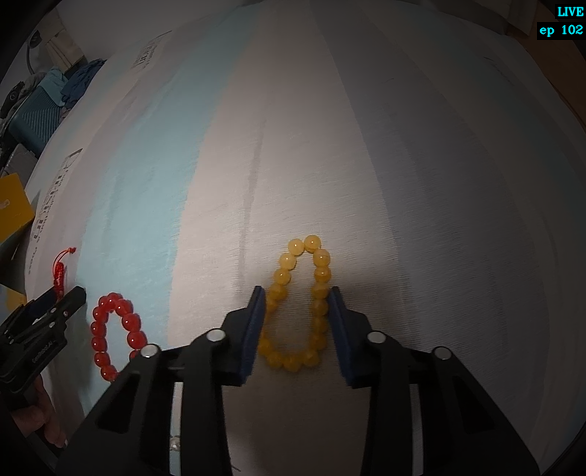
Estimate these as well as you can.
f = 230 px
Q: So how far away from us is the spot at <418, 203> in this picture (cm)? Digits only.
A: 14.2
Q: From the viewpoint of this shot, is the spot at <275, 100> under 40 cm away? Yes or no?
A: Yes.
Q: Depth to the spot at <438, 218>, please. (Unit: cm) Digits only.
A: 13.6
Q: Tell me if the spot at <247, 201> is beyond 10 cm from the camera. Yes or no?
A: Yes.
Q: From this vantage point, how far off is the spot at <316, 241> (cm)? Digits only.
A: 13.4
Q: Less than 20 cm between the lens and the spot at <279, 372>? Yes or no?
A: Yes.
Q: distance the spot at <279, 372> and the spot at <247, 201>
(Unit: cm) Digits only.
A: 11.2
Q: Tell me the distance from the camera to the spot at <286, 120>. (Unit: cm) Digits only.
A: 19.0
